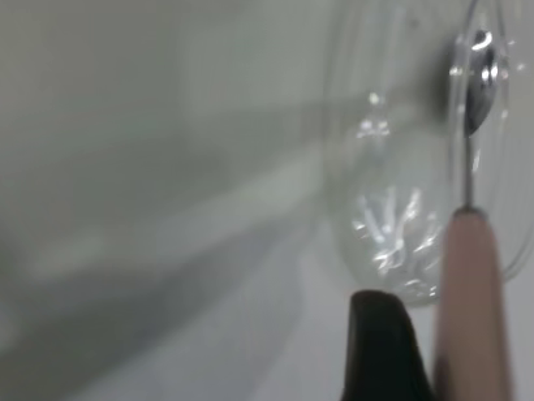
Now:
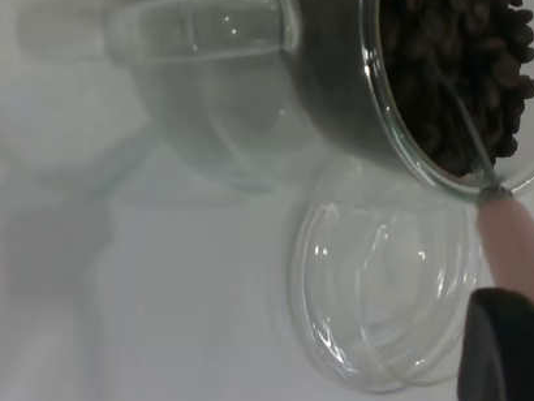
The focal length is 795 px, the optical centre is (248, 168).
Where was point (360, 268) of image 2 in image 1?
[373, 91]
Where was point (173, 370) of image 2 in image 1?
[155, 203]
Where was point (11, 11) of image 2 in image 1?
out of view
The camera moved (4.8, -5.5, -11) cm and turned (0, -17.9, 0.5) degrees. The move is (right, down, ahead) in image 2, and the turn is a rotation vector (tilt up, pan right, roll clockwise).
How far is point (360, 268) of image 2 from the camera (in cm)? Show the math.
In image 1: (373, 91)
Lens distortion: small
With the camera's turn undone = (373, 91) rotated by (0, 17.9, -0.5) degrees = (649, 80)
Disparity in x = 649 - 360 = 289 px
Pixels from centre = 649 - 248 = 401 px
Depth = (focal length * move right - pixels from centre * move ahead) / disparity = (795 * 4.8 - 401 * (-11)) / 289 = (3816 - (-4411)) / 289 = 8227 / 289 = 28.5 cm
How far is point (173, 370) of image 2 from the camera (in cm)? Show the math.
In image 1: (155, 203)
Lens distortion: small
With the camera's turn undone = (155, 203) rotated by (0, 17.9, -0.5) degrees = (406, 203)
Disparity in x = 406 - 173 = 233 px
Pixels from centre = 406 - 248 = 158 px
Depth = (focal length * move right - pixels from centre * move ahead) / disparity = (795 * 4.8 - 158 * (-11)) / 233 = (3816 - (-1738)) / 233 = 5554 / 233 = 23.8 cm
